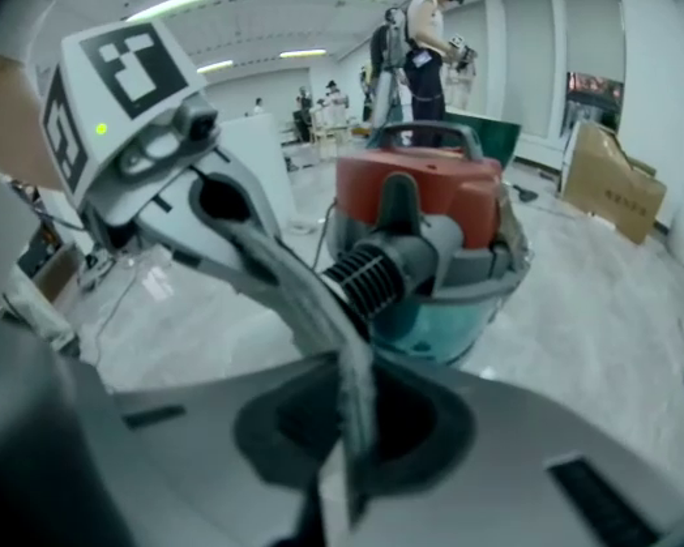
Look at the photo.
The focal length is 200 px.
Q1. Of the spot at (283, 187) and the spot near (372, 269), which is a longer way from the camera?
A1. spot at (283, 187)

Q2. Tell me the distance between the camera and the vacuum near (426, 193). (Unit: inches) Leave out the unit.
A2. 5.8

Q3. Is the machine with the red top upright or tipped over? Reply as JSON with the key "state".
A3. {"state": "upright"}

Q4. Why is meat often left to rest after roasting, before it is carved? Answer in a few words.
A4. To keep its juices in

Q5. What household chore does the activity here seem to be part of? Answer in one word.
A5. Cleaning

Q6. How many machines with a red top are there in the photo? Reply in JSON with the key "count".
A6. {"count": 1}

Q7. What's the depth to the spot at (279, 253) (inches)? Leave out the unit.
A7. 4.8

